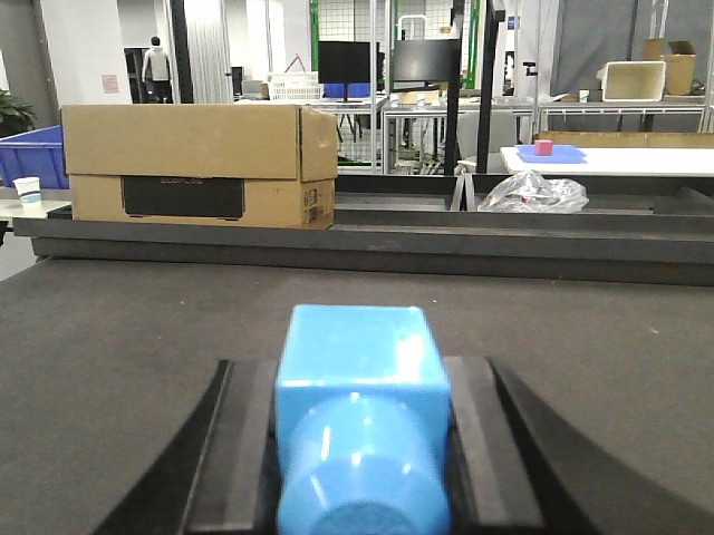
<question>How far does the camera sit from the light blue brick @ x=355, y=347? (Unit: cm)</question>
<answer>10.8 cm</answer>
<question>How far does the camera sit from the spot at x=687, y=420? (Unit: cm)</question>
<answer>57.7 cm</answer>
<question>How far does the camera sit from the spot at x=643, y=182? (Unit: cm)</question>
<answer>177.0 cm</answer>
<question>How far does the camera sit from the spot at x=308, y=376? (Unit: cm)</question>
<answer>9.9 cm</answer>
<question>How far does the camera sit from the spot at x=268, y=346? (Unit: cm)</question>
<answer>74.7 cm</answer>
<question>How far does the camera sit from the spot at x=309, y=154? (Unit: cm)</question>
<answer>102.4 cm</answer>
